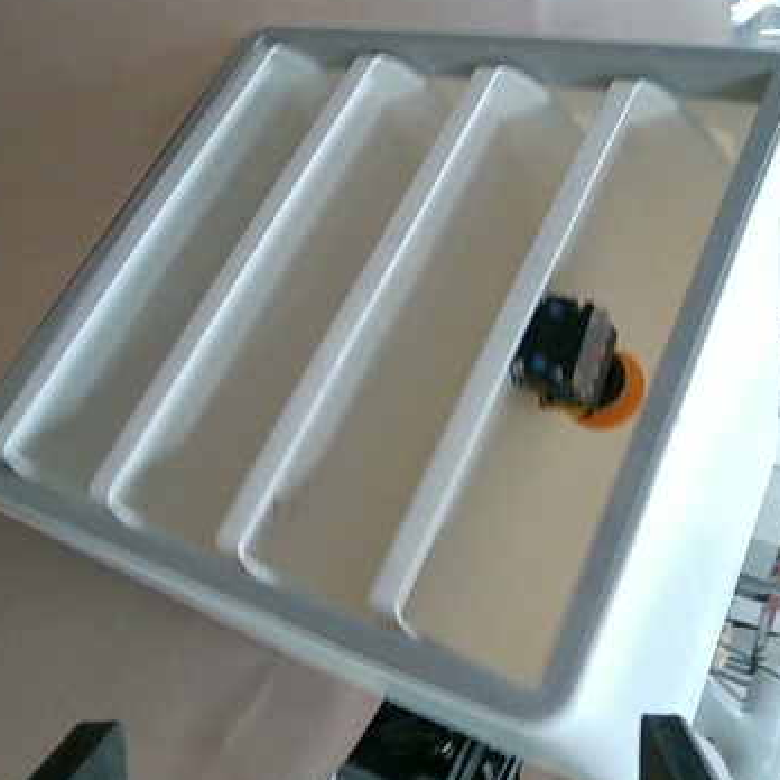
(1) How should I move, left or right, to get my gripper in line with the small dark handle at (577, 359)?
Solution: right
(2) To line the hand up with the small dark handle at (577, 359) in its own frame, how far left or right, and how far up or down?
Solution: 6.0 cm to the right, then 6.5 cm up
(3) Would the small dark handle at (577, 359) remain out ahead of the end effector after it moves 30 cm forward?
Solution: no
